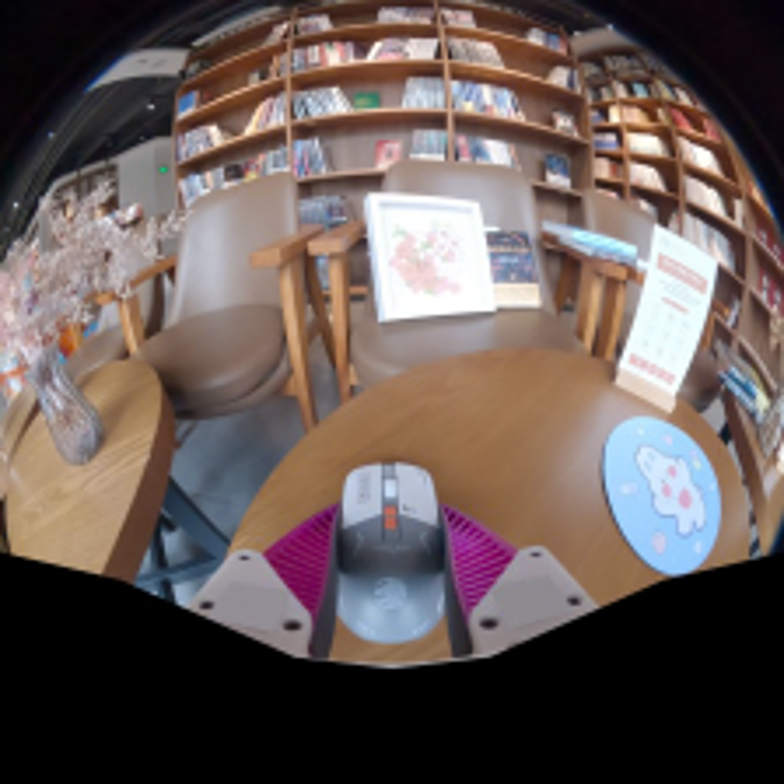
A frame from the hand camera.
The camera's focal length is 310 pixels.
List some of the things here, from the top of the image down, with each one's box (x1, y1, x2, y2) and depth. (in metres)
dark blue book: [546, 154, 570, 189]; 1.258 m
brown leather chair: [332, 161, 584, 399]; 0.560 m
brown leather chair: [130, 175, 322, 430]; 0.659 m
white framed floral picture: [364, 192, 497, 322]; 0.640 m
dark blue book: [486, 231, 542, 308]; 0.709 m
wooden side table: [542, 234, 732, 360]; 0.534 m
wooden side table: [231, 350, 749, 662]; 0.265 m

